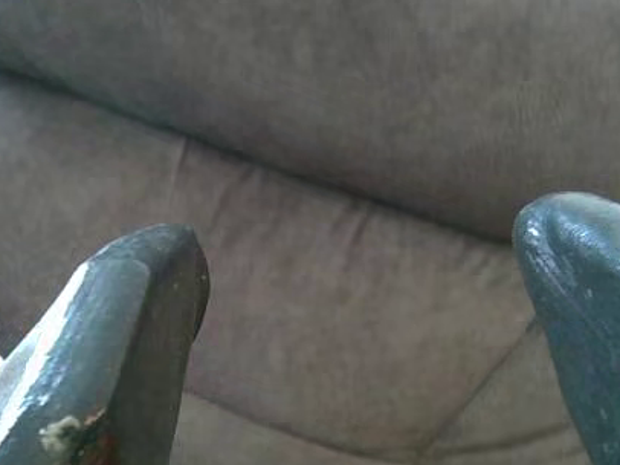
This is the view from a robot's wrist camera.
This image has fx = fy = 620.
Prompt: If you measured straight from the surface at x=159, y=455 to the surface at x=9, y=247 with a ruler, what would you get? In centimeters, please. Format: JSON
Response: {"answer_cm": 46.7}

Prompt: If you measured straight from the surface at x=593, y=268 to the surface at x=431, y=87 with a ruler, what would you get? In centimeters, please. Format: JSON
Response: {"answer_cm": 37.3}

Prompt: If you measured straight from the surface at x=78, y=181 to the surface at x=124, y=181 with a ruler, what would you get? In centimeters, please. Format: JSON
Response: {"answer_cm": 3.7}

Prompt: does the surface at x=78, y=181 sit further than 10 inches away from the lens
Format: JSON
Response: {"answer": true}

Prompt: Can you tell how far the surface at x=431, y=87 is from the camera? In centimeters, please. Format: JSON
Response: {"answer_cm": 43.4}

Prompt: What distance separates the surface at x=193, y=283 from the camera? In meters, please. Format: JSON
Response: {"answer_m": 0.092}

